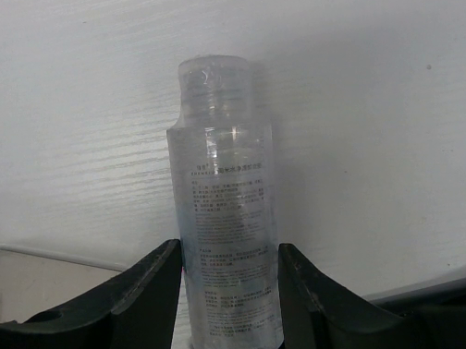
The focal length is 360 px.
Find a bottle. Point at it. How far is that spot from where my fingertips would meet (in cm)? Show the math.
Where the fingertips would meet: at (231, 249), depth ≈ 14.9 cm
Bottle: at (220, 146), depth ≈ 10.3 cm
Ahead = object depth - fingertip depth = 10.3 - 14.9 = -4.6 cm
Right of the fingertips ≈ -0.1 cm
Down from the fingertips ≈ -3.5 cm
Total distance = √(ahead² + right² + down²) = √((-4.6)² + (-0.1)² + (-3.5)²) = 5.8 cm
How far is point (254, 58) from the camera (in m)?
0.153
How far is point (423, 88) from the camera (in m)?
0.155
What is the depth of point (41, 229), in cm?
16.8
